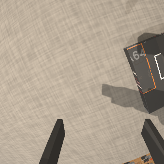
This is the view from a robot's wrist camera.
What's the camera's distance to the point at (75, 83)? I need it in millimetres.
about 225 mm
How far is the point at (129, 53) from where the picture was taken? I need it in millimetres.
about 173 mm
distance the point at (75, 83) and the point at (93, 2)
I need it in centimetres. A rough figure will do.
about 15 cm
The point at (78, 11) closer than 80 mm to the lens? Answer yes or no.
no
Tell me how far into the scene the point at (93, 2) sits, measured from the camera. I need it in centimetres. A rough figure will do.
about 18 cm
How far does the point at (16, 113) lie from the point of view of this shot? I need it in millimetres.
about 264 mm
